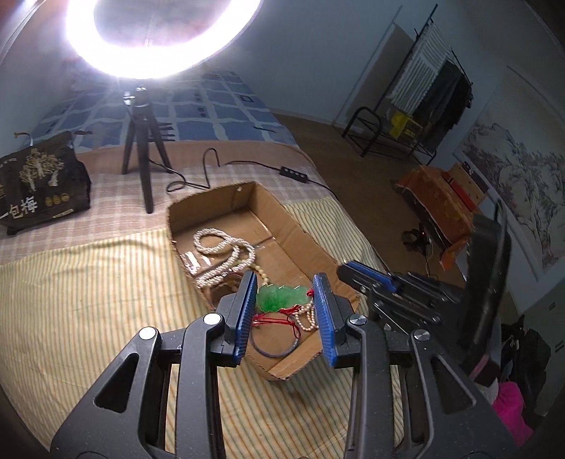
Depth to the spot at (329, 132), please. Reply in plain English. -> I'd estimate 1868 millimetres.
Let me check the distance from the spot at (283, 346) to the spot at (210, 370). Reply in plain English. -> About 234 millimetres.
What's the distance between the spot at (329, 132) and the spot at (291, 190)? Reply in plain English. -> About 1627 millimetres.
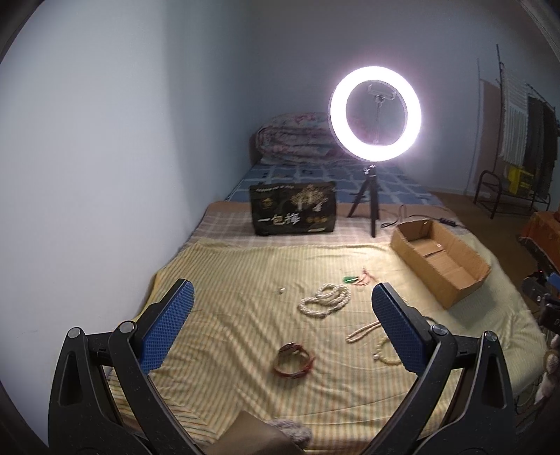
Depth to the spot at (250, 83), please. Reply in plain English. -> I'd estimate 1184 millimetres.
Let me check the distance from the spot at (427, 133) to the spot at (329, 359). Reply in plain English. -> About 2079 millimetres.
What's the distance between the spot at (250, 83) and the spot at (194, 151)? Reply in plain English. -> About 869 millimetres.
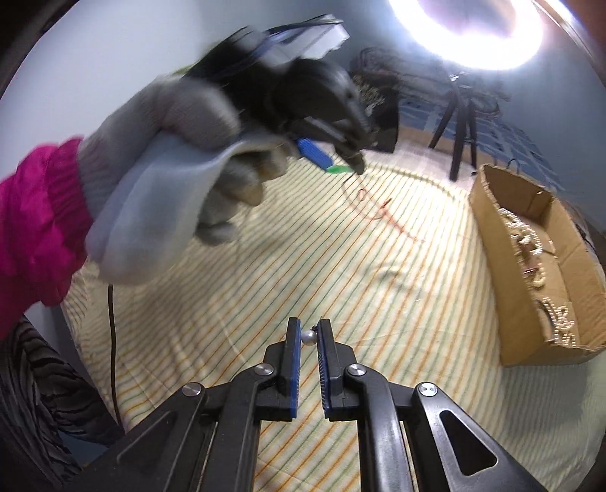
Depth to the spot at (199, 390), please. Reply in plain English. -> I'd estimate 63 millimetres.
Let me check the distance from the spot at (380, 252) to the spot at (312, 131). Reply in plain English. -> About 136 millimetres.
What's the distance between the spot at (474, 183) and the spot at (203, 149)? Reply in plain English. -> About 334 millimetres.
